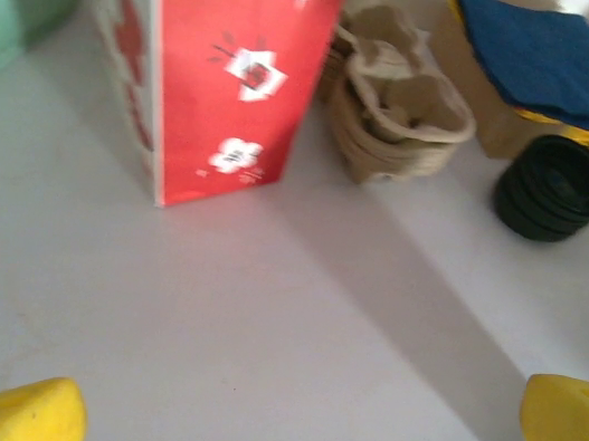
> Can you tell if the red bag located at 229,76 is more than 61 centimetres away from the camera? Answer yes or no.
No.
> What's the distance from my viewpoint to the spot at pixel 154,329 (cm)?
The camera is 29.5 centimetres from the spot at pixel 154,329.
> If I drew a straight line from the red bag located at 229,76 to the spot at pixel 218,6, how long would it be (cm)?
Best guess: 4.4 centimetres.
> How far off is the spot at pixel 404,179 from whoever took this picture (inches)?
Maybe 16.8 inches.
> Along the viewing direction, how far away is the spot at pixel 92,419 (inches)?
Around 10.1 inches.
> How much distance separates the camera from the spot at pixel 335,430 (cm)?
Its depth is about 28.5 centimetres.
